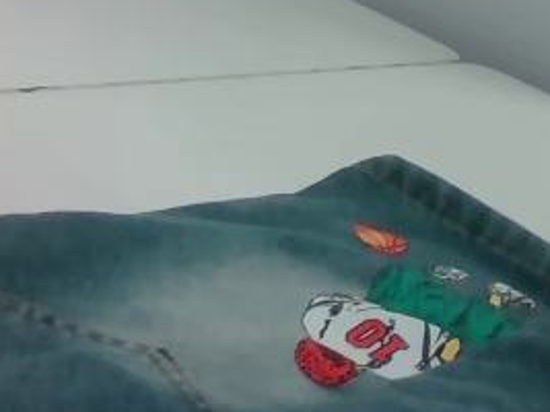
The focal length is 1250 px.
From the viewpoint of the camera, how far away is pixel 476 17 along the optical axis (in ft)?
3.534

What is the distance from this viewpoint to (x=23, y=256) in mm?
473

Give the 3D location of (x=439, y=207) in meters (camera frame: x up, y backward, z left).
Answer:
(-0.001, -0.626, -0.082)

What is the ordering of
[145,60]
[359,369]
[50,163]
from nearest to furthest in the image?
[359,369] → [50,163] → [145,60]

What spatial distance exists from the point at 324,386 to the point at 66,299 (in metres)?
0.099

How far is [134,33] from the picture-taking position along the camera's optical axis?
0.811 meters

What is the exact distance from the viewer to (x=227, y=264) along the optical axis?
0.525 meters

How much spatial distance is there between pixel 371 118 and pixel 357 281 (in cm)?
26.4

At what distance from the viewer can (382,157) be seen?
0.644 metres

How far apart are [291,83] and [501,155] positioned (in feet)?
0.473

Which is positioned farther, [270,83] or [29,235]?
[270,83]

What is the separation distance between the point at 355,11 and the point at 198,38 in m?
0.258

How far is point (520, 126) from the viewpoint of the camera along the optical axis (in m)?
0.883

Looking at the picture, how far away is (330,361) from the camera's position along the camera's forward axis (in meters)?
0.479

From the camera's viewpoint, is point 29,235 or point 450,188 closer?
point 29,235

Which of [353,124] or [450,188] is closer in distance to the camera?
[450,188]

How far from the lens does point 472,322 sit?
547mm

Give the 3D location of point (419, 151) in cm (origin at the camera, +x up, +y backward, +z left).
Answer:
(3.3, -76.7, -8.9)

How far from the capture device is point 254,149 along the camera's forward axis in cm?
68.3

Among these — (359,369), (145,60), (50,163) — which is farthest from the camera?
(145,60)

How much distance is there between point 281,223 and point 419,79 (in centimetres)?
37.6

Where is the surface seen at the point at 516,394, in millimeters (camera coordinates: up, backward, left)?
(-70, -474, -90)

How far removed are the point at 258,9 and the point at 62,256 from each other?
1.720 ft
